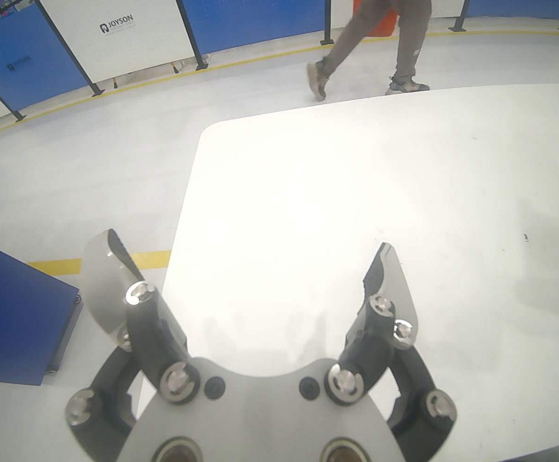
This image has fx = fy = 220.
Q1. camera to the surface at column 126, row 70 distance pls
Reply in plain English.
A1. The surface at column 126, row 70 lies at roughly 250.2 cm from the camera.

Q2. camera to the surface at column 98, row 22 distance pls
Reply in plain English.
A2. The surface at column 98, row 22 lies at roughly 203.6 cm from the camera.

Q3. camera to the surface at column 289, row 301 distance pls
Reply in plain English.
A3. The surface at column 289, row 301 lies at roughly 26.7 cm from the camera.

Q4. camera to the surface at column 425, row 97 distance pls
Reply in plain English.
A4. The surface at column 425, row 97 lies at roughly 48.1 cm from the camera.

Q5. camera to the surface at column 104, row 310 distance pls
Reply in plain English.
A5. The surface at column 104, row 310 lies at roughly 7.6 cm from the camera.

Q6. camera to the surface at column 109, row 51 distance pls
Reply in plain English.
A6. The surface at column 109, row 51 lies at roughly 230.6 cm from the camera.

